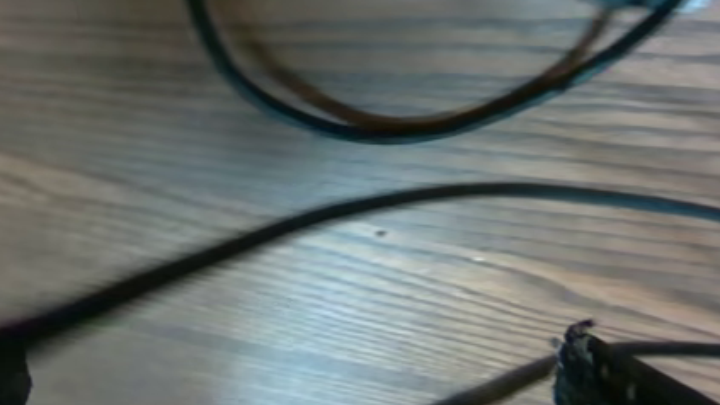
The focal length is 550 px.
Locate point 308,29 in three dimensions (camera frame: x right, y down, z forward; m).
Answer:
(-0.015, -0.051, 0.159)

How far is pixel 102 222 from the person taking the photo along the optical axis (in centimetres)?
20.2

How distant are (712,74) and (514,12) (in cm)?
6.1

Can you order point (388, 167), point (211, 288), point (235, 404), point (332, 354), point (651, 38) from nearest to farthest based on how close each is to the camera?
point (651, 38) < point (388, 167) < point (211, 288) < point (332, 354) < point (235, 404)

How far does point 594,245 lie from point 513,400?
89mm

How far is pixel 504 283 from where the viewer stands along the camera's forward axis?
0.216m

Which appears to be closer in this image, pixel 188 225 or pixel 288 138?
pixel 288 138

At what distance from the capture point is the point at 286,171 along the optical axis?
0.615ft

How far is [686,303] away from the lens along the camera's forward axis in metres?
0.220

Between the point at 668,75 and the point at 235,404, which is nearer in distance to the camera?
the point at 668,75

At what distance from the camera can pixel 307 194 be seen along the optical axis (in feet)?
0.633

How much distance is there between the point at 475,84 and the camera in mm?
169

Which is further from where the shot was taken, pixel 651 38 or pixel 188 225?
pixel 188 225

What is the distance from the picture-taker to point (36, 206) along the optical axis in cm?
19.8

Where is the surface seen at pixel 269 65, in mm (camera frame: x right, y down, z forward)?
(-28, -42, 165)

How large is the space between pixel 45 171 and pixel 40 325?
8.7 cm

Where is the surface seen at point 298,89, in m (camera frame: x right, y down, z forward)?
(-0.019, -0.035, 0.170)

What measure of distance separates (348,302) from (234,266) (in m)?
0.047

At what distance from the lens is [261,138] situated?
0.180 m

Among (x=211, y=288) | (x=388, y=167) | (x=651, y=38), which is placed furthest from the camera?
(x=211, y=288)

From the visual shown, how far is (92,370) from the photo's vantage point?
9.96 inches

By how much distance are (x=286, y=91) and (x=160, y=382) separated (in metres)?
0.163

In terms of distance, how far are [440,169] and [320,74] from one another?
5.1 cm
